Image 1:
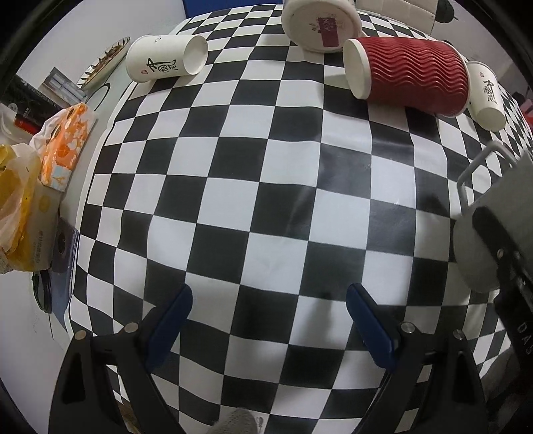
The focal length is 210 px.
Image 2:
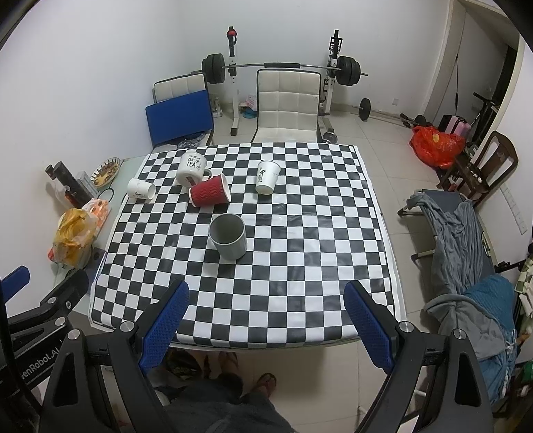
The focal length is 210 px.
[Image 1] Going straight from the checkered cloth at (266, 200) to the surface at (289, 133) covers 63 millimeters.
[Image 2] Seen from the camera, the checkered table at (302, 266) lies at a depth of 533 millimeters.
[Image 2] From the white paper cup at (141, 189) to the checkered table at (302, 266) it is 571 millimeters.
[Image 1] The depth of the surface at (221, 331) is 144 millimeters.
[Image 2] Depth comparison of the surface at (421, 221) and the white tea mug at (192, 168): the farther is the surface at (421, 221).
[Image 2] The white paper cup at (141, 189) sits 629 millimeters from the camera.
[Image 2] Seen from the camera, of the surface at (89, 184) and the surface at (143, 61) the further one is the surface at (143, 61).
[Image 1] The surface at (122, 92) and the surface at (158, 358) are 384 millimeters apart.
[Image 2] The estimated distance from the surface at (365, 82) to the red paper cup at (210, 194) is 2528 millimeters.
